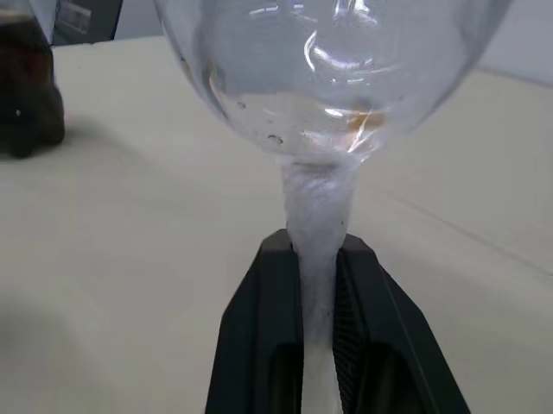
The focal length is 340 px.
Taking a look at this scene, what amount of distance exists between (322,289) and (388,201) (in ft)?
0.574

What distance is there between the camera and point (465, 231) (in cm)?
21.6

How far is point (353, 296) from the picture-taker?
66 millimetres

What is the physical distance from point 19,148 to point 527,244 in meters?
0.350

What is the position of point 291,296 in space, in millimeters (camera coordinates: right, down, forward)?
(4, 17, 65)

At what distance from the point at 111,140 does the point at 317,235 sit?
0.257 m

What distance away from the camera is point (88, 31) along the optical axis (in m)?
0.832

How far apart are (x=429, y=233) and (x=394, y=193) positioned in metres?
0.042

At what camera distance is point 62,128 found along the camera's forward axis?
26.1 centimetres

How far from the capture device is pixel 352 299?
0.214ft

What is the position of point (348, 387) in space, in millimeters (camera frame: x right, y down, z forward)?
(15, 35, 66)

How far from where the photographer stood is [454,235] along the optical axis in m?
0.212

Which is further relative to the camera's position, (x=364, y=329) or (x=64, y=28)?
(x=64, y=28)

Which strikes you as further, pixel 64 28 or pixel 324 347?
pixel 64 28

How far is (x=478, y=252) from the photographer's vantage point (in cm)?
20.2

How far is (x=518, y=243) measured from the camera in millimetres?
211

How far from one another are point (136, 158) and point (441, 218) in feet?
0.738

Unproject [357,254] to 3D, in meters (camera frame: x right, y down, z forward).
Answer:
(0.019, 0.010, 0.074)

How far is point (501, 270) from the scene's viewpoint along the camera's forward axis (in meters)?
0.191

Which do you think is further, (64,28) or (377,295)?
(64,28)

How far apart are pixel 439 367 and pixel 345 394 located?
2.0 cm
